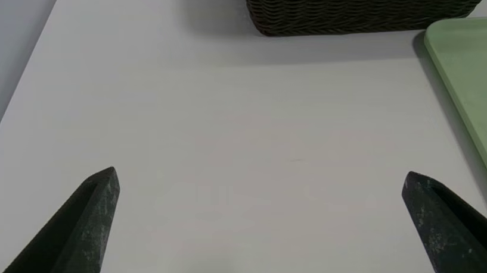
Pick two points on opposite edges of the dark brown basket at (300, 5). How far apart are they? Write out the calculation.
Physical span: about 23.4 cm
Edge pixels: (247, 6), (475, 6)
Span in the image = 475 - 247 = 228 px
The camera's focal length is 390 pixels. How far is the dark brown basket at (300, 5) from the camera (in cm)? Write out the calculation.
Distance from the camera = focal length * physical span / span in the image = 390 * 23.4 / 228 = 40.0 cm
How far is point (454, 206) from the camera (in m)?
0.101
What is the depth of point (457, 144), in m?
0.324
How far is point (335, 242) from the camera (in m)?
0.278
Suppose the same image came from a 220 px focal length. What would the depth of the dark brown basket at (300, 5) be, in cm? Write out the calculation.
Distance from the camera = focal length * physical span / span in the image = 220 * 23.4 / 228 = 22.6 cm
